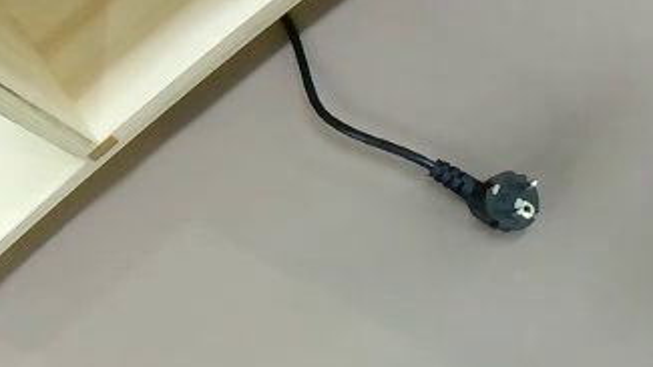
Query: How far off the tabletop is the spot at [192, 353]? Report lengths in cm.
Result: 0.0cm.
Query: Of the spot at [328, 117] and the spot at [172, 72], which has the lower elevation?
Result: The spot at [328, 117].
